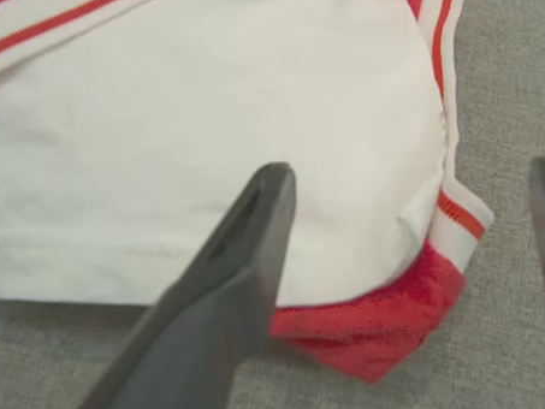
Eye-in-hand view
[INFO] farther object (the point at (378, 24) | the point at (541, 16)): The point at (541, 16).
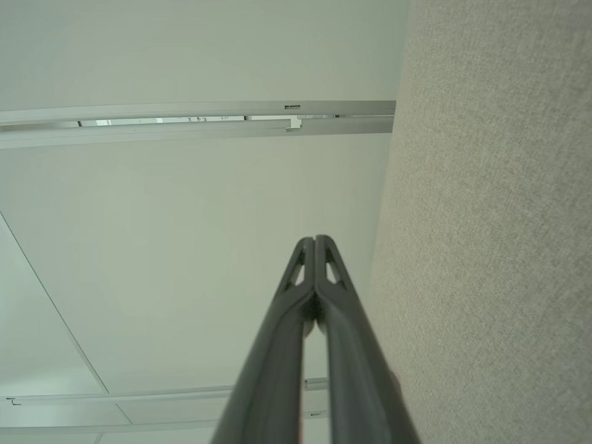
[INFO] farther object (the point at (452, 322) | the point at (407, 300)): The point at (407, 300).
